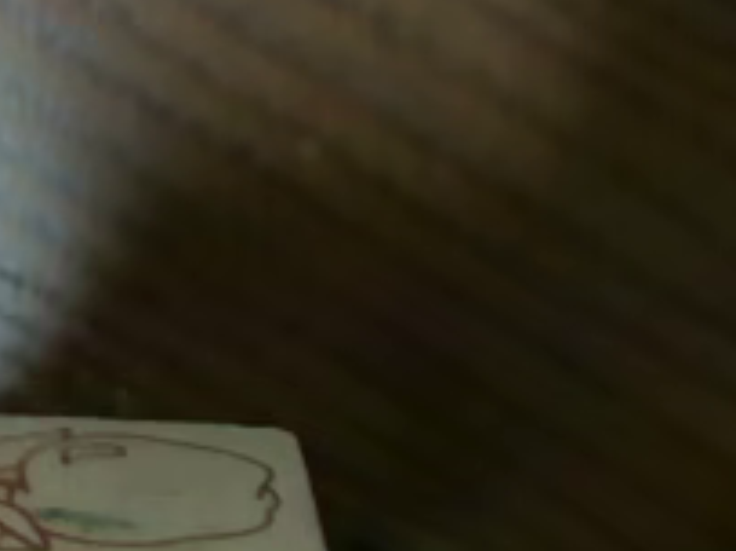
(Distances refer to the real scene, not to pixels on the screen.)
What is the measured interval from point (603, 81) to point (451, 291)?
0.021 m

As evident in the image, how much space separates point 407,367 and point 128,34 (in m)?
0.036

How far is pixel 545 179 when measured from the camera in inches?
3.97

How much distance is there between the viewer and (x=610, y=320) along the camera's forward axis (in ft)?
0.343

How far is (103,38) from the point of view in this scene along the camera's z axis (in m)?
0.093

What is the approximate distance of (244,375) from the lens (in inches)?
3.96

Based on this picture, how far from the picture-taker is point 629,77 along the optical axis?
100mm

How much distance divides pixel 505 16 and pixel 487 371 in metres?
0.029

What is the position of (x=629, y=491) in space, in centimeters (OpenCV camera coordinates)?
(2.1, 1.8, 10.8)

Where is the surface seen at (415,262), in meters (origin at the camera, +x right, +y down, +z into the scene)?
(0.003, -0.001, 0.101)

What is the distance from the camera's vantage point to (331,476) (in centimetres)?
10.4

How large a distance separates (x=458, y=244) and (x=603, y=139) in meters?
0.014

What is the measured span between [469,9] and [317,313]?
2.8cm

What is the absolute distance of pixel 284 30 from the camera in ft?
0.312

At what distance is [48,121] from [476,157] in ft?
0.115

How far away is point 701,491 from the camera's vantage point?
109 millimetres

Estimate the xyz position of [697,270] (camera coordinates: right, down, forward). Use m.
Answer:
(0.026, -0.001, 0.105)

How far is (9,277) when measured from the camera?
9.6 cm
